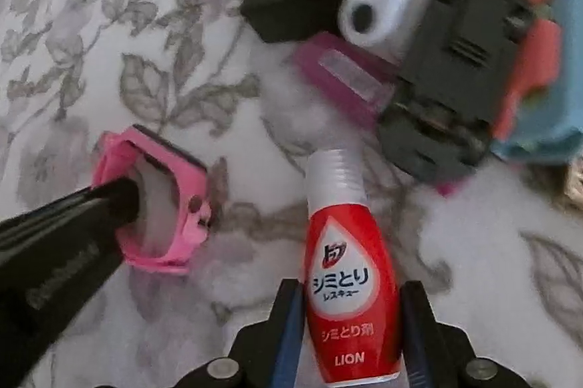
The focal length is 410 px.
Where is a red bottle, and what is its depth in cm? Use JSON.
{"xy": [352, 290], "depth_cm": 10.5}
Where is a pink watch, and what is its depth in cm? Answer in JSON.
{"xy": [136, 143], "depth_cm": 14.7}
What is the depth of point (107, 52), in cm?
20.2
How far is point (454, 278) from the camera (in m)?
0.128
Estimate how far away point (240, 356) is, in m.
0.083
